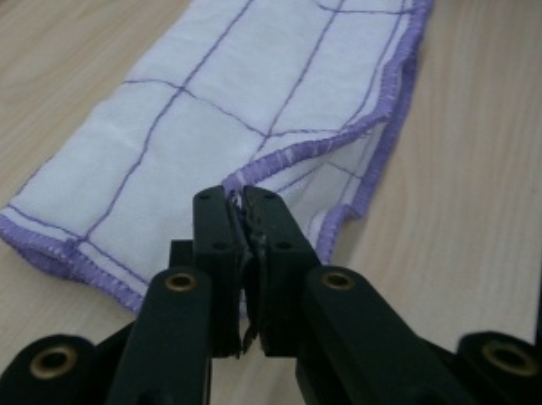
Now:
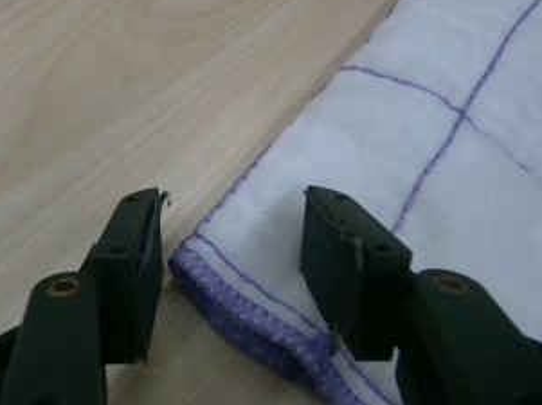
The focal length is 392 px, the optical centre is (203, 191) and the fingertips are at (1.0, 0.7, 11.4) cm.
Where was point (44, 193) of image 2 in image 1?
out of view
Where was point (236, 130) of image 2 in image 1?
[57, 146]
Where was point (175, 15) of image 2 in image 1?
[18, 83]
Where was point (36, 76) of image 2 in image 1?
out of view
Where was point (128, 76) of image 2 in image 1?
out of view
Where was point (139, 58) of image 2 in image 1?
out of view
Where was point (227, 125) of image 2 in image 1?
[51, 144]
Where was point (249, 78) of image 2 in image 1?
[67, 111]
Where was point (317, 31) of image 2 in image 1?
[118, 70]
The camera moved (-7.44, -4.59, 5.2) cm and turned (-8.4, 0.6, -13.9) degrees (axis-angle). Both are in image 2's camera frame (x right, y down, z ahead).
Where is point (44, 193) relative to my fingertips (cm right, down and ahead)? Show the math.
Same point in image 1: out of view, so can't triangulate
Estimated depth ~ 11.9 cm
Right of the camera = (x - centre x) * depth / focal length = (44 - 203) * 11.9 / 392 = -4.8 cm
Down from the camera = (y - centre y) * depth / focal length = (193 - 191) * 11.9 / 392 = 0.1 cm
From the fingertips = (right, down, depth) - fingertips = (-4.8, 0.1, 11.9) - (1.0, 0.7, 11.4) = (-5.8, -0.6, 0.5) cm
Between the fingers? no
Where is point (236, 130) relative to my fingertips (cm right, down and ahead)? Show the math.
Same point in image 1: (57, 146)
Lens distortion: small
Corrected for the turn = (57, 146) rotated by (8.4, -0.6, 13.9) degrees = (70, 50)
Disparity in x = 70 - 236 = -166 px
Pixels from centre = 70 - 203 = -133 px
Depth = (focal length * move right - pixels from centre * move ahead) / disparity = (392 * (-7.44) - (-133) * 5.2) / (-166) = (-2916.48 - (-691.6)) / (-166) = -2224.88 / (-166) = 13.4 cm
Right of the camera = (x - centre x) * depth / focal length = (236 - 203) * 13.4 / 392 = 1.1 cm
Down from the camera = (y - centre y) * depth / focal length = (130 - 191) * 13.4 / 392 = -2.1 cm
From the fingertips = (right, down, depth) - fingertips = (1.1, -2.1, 13.4) - (1.0, 0.7, 11.4) = (0.1, -2.8, 2.0) cm
Between the fingers? no
